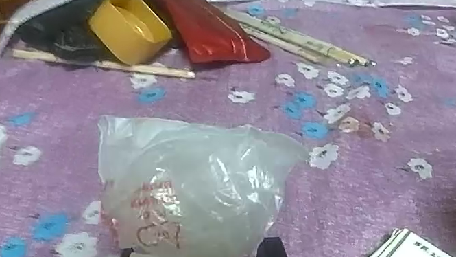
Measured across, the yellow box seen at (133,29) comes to 71 millimetres.
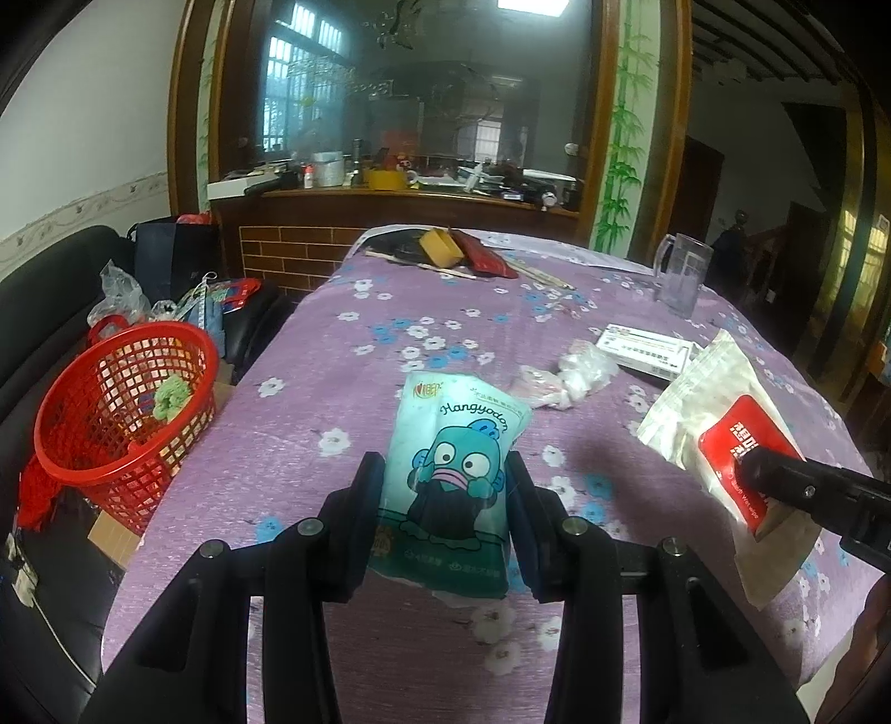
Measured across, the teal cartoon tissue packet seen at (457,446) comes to 39 millimetres.
